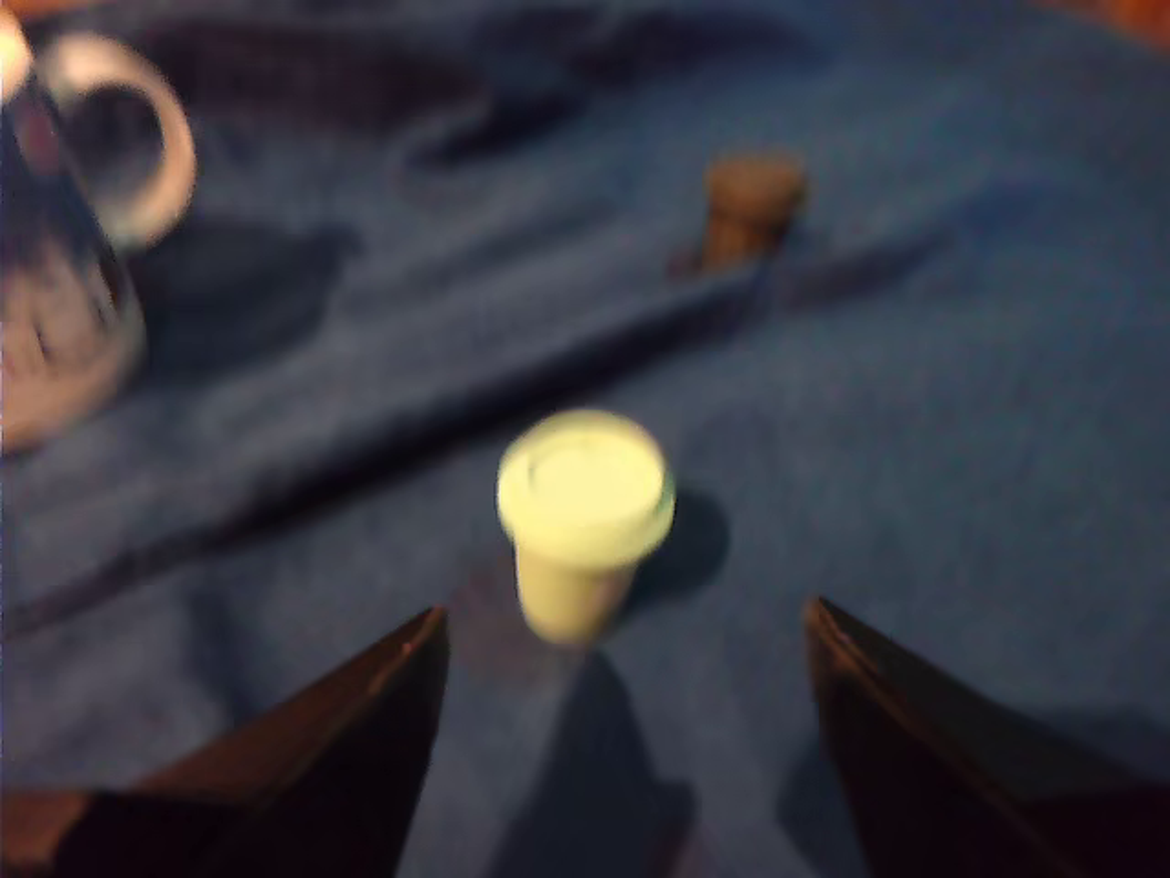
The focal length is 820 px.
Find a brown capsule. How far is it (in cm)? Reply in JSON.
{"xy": [752, 203], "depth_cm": 26.7}
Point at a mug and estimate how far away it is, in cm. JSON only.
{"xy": [64, 273], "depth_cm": 20.2}
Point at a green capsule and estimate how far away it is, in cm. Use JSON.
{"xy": [585, 514], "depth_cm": 16.1}
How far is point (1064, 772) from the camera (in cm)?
7.6
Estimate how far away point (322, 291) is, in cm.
27.3
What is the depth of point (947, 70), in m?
0.446
